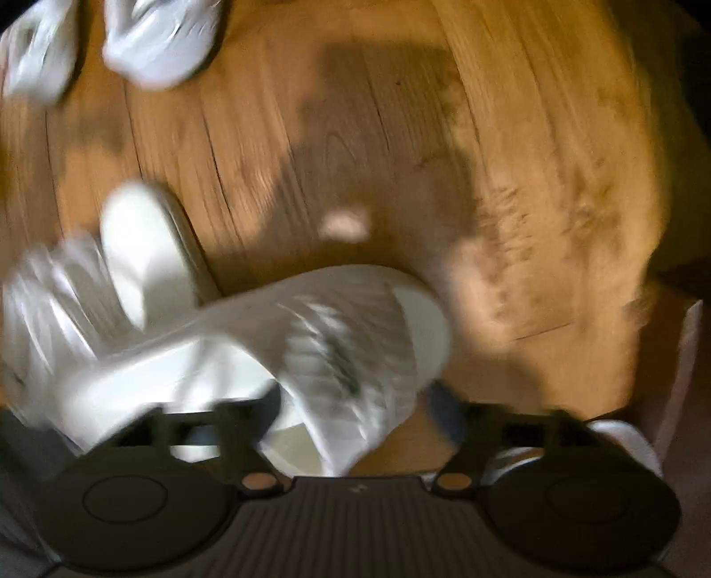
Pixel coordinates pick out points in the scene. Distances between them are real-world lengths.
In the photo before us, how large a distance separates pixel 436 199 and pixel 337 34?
15.7 centimetres

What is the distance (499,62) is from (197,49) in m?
0.236

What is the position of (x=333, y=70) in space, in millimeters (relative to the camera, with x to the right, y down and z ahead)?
(-16, -179, 204)

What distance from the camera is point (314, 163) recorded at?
22.9 cm

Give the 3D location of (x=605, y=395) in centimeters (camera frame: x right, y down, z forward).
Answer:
(27.6, 9.6, 28.0)

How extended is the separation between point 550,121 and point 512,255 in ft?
0.397

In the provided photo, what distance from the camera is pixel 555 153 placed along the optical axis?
8.37 inches

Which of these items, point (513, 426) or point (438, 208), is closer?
point (513, 426)

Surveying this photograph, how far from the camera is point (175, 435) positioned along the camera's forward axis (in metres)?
0.073

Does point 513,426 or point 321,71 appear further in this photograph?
point 321,71

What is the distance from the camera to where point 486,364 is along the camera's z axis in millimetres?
273

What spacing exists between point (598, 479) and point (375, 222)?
21.9cm

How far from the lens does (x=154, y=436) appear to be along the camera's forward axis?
7.0 cm

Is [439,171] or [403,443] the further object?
[403,443]

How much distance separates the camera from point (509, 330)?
26.1 centimetres

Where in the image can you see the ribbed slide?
(284, 351)

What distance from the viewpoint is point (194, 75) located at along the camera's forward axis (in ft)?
0.673

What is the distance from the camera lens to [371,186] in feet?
0.763
